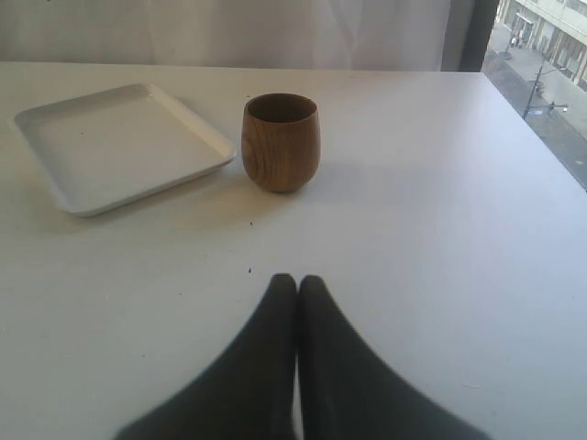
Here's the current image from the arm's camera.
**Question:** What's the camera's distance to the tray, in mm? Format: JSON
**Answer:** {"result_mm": 524}

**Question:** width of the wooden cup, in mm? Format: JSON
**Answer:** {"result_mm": 77}

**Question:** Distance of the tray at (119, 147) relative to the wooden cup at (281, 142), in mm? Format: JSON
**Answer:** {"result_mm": 216}

